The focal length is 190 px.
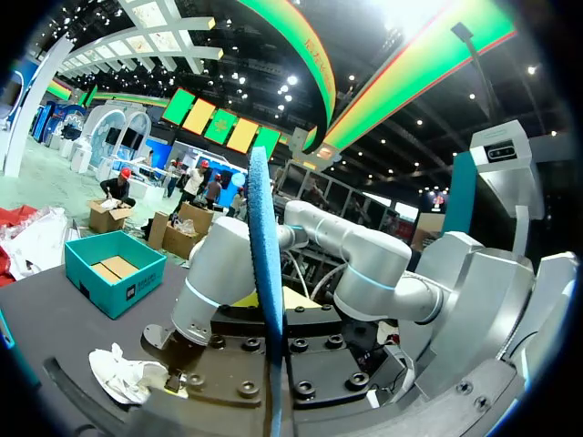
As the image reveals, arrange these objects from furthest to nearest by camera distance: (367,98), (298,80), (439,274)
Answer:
(298,80), (367,98), (439,274)

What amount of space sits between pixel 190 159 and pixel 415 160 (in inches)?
338.50

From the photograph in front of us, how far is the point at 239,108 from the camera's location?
6.782m

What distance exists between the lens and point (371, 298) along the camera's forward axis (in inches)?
12.61

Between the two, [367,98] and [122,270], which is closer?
[122,270]

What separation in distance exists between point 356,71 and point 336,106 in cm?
150.7

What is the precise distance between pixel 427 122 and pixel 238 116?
6.774 metres

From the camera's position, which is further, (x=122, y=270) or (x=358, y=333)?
(x=358, y=333)

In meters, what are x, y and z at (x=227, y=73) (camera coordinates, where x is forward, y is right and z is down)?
(4.960, -1.948, -4.889)

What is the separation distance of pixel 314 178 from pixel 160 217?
2.173 m

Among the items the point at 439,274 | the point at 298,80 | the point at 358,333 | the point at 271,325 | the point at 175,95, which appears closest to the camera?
the point at 271,325

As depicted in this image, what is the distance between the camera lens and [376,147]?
20.978 ft

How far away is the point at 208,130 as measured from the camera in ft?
21.641

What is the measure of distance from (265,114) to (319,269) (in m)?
6.808

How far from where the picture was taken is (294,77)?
4.440 meters

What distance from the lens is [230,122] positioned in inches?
266.52

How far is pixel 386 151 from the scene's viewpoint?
20.735 ft

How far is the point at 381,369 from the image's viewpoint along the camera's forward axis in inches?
31.31

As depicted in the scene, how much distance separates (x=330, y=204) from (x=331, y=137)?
4799 millimetres

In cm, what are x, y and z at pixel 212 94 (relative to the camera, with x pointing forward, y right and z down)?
(614.3, -287.2, -492.0)

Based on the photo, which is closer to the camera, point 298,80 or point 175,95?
point 298,80

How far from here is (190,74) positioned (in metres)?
4.891

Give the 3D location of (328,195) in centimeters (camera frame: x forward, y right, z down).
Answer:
(236.2, 54.3, -28.2)
